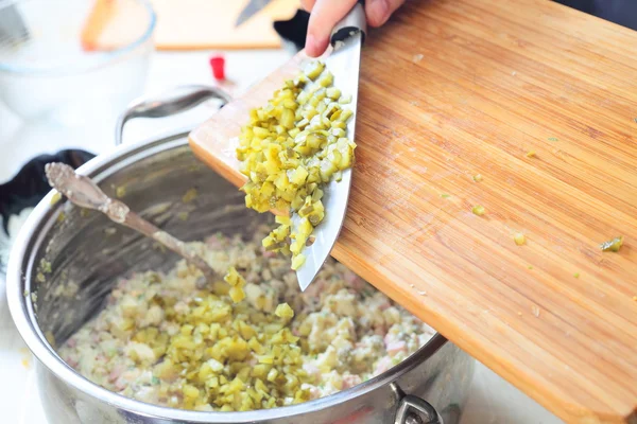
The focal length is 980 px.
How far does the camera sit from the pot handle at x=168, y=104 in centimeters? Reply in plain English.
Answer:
From the viewpoint of this photo, the pot handle at x=168, y=104 is 71.4 cm away.
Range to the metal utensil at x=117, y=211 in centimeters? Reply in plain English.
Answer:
From the lens, the metal utensil at x=117, y=211 is about 69.2 cm away.
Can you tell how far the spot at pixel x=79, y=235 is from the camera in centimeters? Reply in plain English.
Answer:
The distance between the lens and the spot at pixel x=79, y=235 is 71.0 cm.
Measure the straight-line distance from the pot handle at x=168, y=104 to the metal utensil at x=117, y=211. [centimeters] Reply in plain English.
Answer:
Straight-line distance, the pot handle at x=168, y=104 to the metal utensil at x=117, y=211: 8.8 cm.
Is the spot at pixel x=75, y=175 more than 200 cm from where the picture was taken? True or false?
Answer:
false
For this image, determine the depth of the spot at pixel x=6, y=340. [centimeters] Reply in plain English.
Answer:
The z-distance from the camera to the spot at pixel x=6, y=340 is 73.7 cm.
